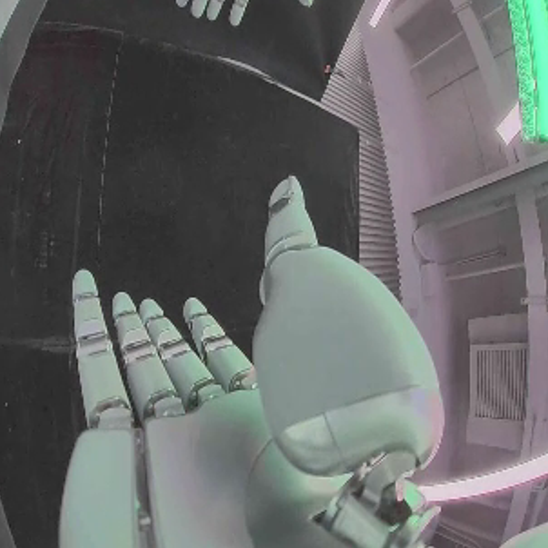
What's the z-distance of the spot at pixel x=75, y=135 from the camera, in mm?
541 millimeters
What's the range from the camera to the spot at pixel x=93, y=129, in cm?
57.1 centimeters
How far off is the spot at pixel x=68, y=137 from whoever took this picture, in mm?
528 millimeters
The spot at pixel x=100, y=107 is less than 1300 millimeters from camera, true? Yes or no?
Yes
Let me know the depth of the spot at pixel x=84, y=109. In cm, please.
54.2 centimeters
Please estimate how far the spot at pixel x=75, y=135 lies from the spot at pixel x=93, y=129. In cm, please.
6.0 centimeters
